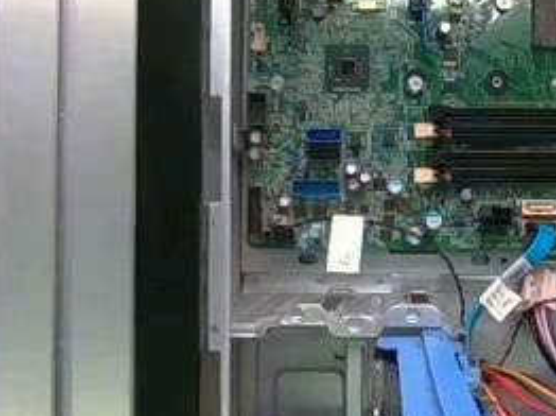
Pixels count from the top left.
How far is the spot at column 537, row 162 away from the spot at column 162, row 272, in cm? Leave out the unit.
20.8
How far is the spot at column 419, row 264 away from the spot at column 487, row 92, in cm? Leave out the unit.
8.9
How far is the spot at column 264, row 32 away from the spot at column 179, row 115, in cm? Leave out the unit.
16.4
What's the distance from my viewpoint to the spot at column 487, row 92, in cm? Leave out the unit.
39.2
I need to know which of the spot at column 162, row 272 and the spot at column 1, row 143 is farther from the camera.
spot at column 1, row 143
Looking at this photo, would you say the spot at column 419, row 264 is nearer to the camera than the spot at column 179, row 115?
No.
